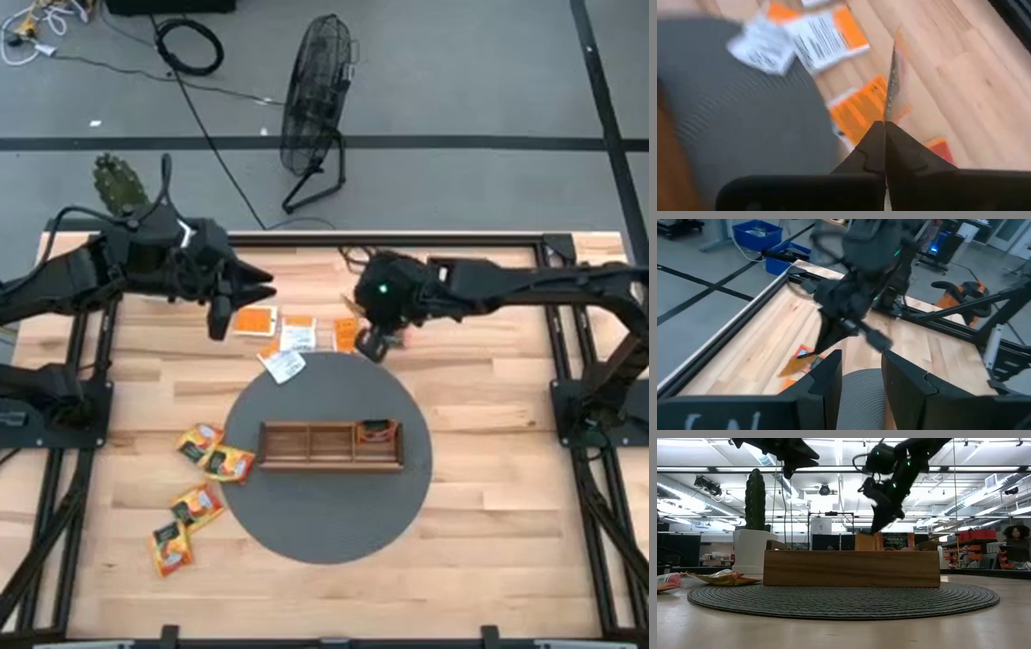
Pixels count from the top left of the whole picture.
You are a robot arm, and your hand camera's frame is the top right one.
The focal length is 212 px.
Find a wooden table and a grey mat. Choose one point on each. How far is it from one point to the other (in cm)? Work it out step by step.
Wooden table: at (950, 87), depth ≈ 23.3 cm
Grey mat: at (742, 126), depth ≈ 21.7 cm
Offset in the image plane ≈ 22.5 cm
Depth offset = 23.3 - 21.7 = 1.6 cm
Distance = sqrt(offset in the image plane^2 + depth offset^2) = sqrt(22.5^2 + 1.6^2) = 22.6 cm
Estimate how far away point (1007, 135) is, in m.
0.222
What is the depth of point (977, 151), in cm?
21.7
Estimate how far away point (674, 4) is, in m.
0.249
